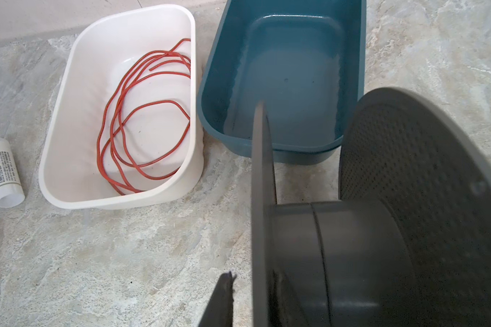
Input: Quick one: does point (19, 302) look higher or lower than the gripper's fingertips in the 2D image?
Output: Lower.
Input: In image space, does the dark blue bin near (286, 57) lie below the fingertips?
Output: No.
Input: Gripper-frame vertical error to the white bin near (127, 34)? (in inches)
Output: Up: 2.6 inches.
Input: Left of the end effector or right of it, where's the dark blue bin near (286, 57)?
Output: Right.
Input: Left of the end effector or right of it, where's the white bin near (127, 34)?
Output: Left.
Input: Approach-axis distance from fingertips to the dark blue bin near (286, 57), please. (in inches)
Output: Around 11.6 inches.
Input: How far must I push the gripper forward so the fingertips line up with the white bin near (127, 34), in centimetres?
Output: Around 31.7 centimetres.
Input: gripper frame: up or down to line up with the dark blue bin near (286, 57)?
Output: Up.
